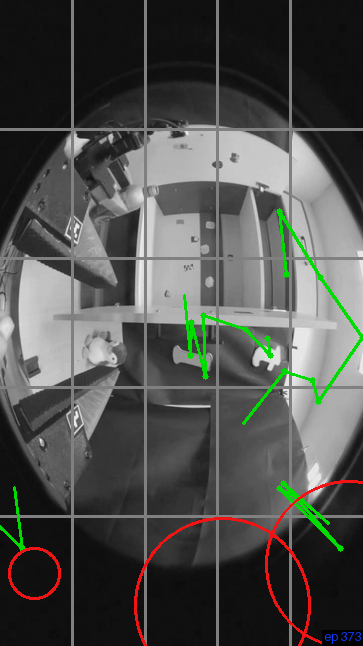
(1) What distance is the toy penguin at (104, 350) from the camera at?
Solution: 0.61m
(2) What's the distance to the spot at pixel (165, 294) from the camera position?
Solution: 0.75m
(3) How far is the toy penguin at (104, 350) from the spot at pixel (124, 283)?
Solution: 0.34m
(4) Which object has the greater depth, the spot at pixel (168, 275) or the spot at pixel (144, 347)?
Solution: the spot at pixel (144, 347)
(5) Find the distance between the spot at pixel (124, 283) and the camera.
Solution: 0.73m
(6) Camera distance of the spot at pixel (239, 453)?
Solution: 0.56m
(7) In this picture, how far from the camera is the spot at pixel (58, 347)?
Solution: 0.45m
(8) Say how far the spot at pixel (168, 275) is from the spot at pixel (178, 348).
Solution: 0.50m
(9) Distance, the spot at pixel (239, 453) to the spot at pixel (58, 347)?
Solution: 1.04m
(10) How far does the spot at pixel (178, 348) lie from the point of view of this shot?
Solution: 1.04m
